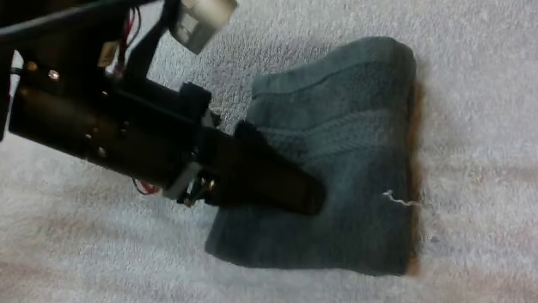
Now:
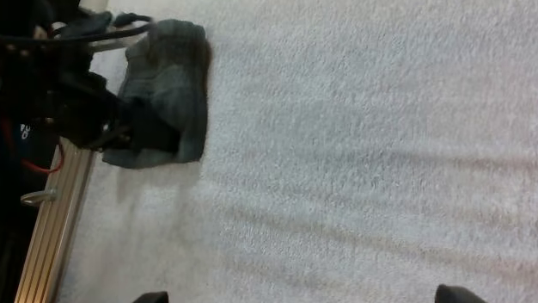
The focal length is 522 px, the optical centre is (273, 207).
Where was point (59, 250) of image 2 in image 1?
out of view
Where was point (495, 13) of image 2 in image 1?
[339, 27]
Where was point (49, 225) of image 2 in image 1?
out of view
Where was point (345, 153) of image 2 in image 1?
hidden
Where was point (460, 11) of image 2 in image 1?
[308, 25]
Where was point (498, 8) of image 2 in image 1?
[341, 23]
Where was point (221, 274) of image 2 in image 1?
[85, 294]
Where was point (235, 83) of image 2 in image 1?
hidden
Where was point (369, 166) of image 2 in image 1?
hidden
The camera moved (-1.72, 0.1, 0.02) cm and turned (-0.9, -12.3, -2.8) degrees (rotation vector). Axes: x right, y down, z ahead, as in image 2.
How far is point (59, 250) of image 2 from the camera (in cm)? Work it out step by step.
Match in image 1: out of view, so can't triangulate
Estimated depth ≈ 66.8 cm
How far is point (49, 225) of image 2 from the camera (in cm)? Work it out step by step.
Match in image 1: out of view, so can't triangulate
Estimated depth ≈ 69.4 cm
